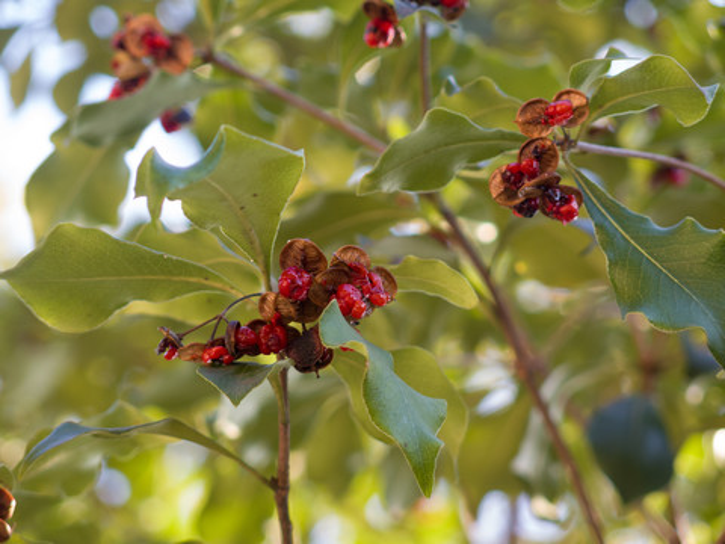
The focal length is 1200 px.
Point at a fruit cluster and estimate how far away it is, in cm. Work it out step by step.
Pixel: (296, 309)
Edges: (166, 357), (384, 269)
Apparent size = √((384 - 166)² + (357 - 269)²) = 235 px
Physical size ≈ 5.3 cm
Distance = focal length · physical size / apparent size = 1200 · 5.3 / 235 = 27.1 cm
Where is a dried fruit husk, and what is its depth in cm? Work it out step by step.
Pixel: (302, 256)
Edges: (280, 251), (327, 262)
Apparent size = √((327 - 280)² + (262 - 251)²) = 48 px
Physical size ≈ 1.1 cm
Distance = focal length · physical size / apparent size = 1200 · 1.1 / 48 = 27.5 cm
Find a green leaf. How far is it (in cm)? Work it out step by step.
Pixel: (118, 432)
Edges: (18, 463), (233, 454)
Apparent size = √((233 - 18)² + (463 - 454)²) = 215 px
Physical size ≈ 5.1 cm
Distance = focal length · physical size / apparent size = 1200 · 5.1 / 215 = 28.5 cm
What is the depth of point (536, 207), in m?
0.292
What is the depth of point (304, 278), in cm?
27.5
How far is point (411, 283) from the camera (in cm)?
30.5
